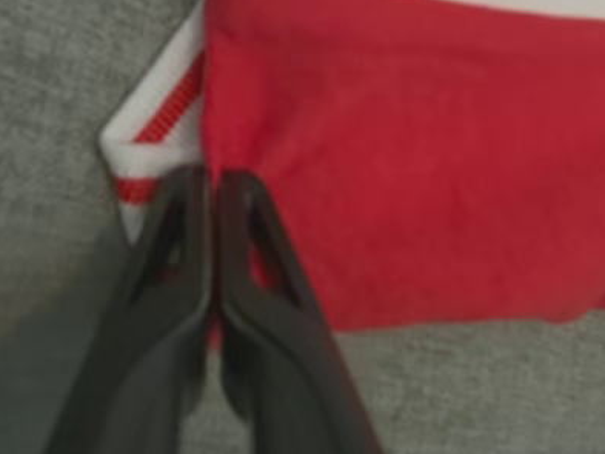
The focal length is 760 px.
Let me know the depth of the spot at <76, 242>. In centimeters, please. around 8.2 cm
From the camera, how far is the spot at <77, 185> (centimeters)? around 8.1 cm
the depth at the spot at <330, 42> (centimeters)? around 8.0 cm
What's the straight distance from the spot at <217, 93> over to the spot at <162, 130> (centimeters)? around 0.8 cm
